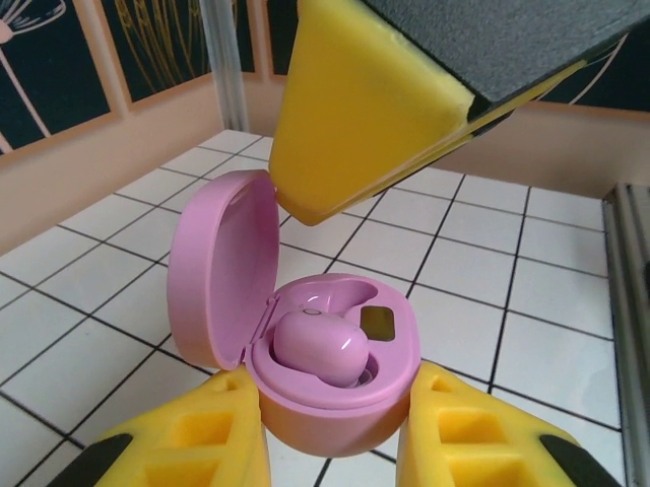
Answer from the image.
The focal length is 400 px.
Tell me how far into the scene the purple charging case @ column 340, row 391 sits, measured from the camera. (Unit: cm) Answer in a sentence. The purple charging case @ column 340, row 391 has a depth from the camera of 7.7 centimeters.
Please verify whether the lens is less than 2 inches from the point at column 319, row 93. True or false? false
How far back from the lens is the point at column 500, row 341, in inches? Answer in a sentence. Measured from the camera, the point at column 500, row 341 is 15.3 inches away.
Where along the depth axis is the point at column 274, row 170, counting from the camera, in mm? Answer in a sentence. The point at column 274, row 170 appears at a camera distance of 83 millimeters.
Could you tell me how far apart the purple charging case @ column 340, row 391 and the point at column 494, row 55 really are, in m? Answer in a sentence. The point at column 494, row 55 lies at a distance from the purple charging case @ column 340, row 391 of about 0.064 meters.
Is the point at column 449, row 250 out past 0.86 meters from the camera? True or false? false
